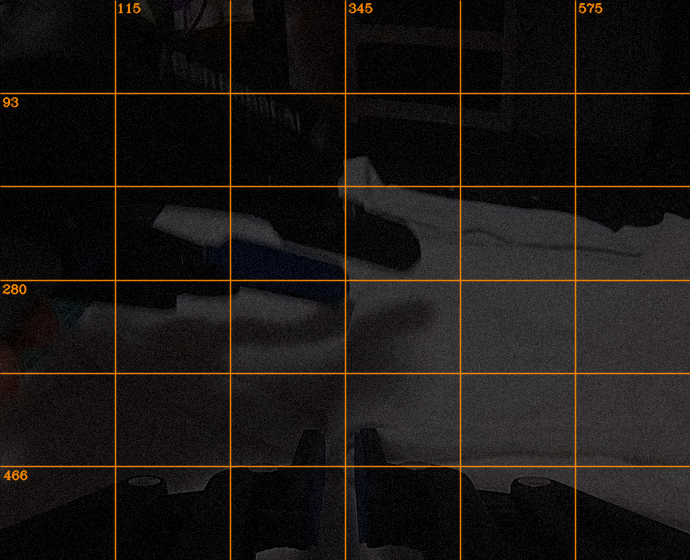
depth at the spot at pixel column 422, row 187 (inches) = 14.7
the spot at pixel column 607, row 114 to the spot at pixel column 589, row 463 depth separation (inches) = 48.6
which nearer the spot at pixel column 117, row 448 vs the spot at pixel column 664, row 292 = spot at pixel column 117, row 448
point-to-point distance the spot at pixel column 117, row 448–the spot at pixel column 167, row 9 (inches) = 57.5
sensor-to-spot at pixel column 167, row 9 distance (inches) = 52.2
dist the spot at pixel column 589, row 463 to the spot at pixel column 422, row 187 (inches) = 10.1
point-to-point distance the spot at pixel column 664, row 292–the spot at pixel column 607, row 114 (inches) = 54.9
